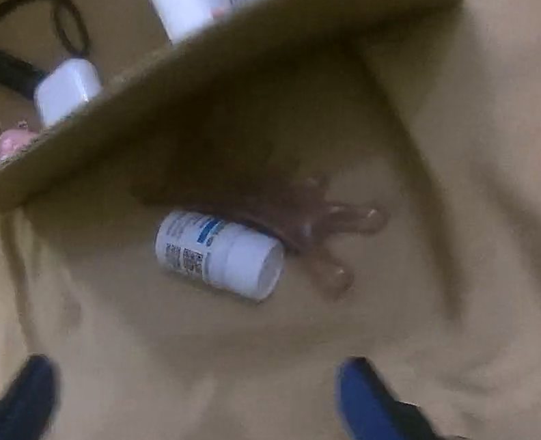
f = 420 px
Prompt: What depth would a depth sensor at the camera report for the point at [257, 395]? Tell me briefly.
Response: Maybe 165 mm.

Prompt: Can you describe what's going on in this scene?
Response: A small white bottle with a printed label lies on its side on tan, wrinkled fabric, next to a translucent pinkish-brown object with stubby, finger-like ends. At the top left, the edge of a box is visible with a few white, black and pink things inside. Two blurry dark gripper tips show at the bottom of the view.

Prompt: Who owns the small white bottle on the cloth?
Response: I can't tell from the photo who owns it.

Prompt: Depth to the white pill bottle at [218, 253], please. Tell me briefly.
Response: Around 156 mm.

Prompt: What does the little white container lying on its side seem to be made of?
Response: It seems to be made of plastic.

